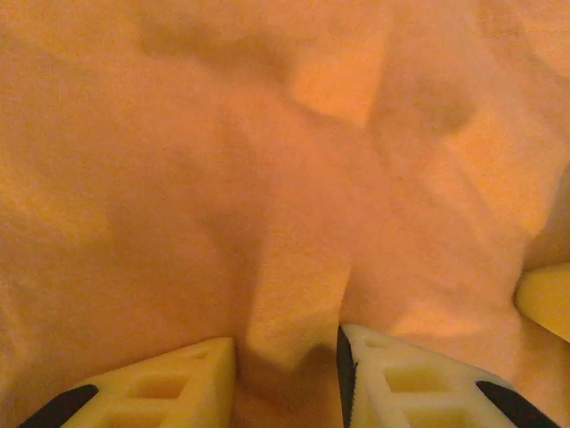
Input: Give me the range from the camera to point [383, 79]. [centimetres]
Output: ~10.7 cm
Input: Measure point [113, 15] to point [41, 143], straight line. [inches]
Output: ~1.3 in
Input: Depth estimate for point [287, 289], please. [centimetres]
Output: ~9.0 cm
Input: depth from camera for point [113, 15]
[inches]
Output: ~3.1 in
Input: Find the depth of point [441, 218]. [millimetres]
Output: ~113 mm
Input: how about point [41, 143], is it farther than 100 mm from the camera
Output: no
